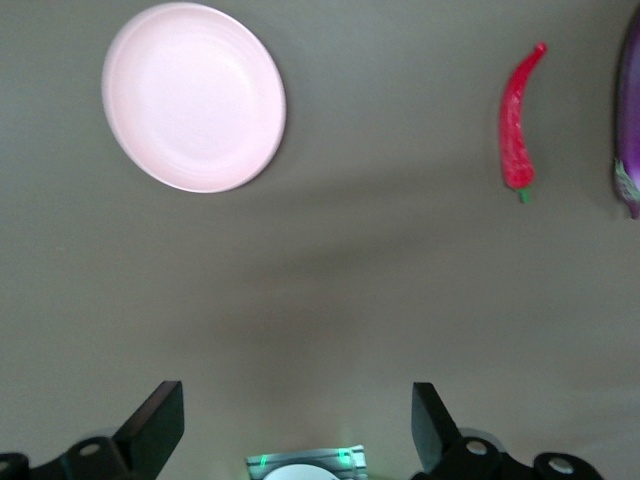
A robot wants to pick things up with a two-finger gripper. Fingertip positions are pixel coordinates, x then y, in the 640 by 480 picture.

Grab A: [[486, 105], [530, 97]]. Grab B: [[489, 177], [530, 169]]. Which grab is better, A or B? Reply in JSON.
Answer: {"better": "A", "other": "off_balance"}

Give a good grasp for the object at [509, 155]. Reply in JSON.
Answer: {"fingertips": [[490, 120], [526, 118]]}

